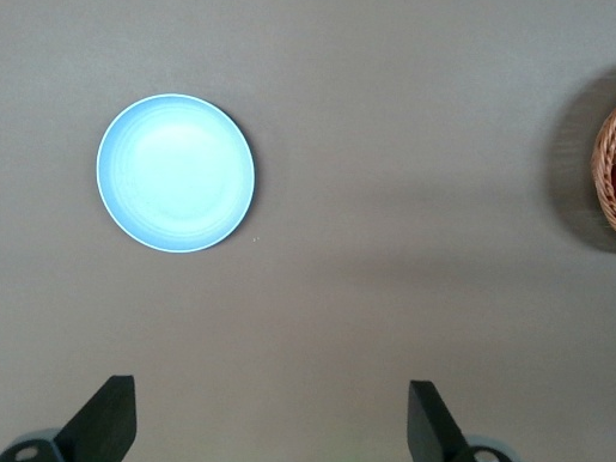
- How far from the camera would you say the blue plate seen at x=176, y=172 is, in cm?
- 59.8 cm.
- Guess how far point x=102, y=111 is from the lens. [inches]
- 23.0 in.
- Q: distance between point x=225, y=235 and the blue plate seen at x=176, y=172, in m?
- 0.103 m.
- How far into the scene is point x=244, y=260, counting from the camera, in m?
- 0.630 m.
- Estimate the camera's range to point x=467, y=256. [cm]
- 63.4 cm.
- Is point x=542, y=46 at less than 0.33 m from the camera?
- No.
